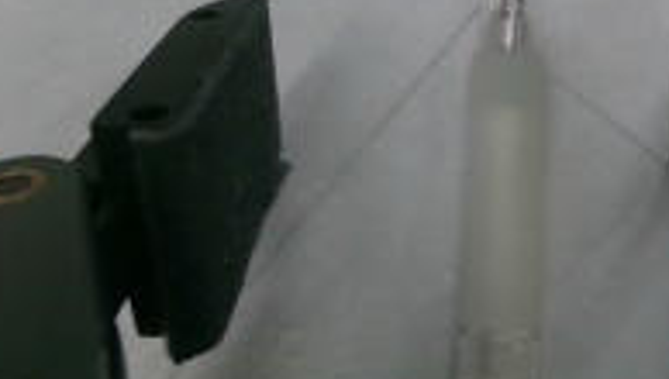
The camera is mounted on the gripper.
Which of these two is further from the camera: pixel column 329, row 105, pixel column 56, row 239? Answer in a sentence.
The more distant is pixel column 329, row 105.
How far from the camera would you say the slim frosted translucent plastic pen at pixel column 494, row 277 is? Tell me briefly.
4.3 inches.
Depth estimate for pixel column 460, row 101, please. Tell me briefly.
Close to 4.4 inches.
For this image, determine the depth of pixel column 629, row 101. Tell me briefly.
About 4.2 inches.
